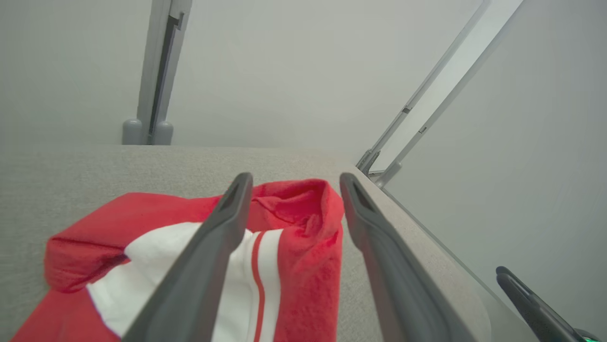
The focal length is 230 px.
Distance of pixel x=547, y=216 from camera < 20 in? (yes/no)
no

What distance separates pixel x=163, y=14 from the camera?
17.5 in

Judging by depth only, is pixel x=296, y=116 nearer to the viewer than pixel x=99, y=81? (yes/no)
no

Who's farther from the camera here, pixel x=476, y=261 or pixel x=208, y=42?
pixel x=476, y=261

Estimate the camera's range to pixel x=124, y=88.
19.1 in

From pixel x=163, y=14, how far is pixel x=547, y=216?
48.4 in

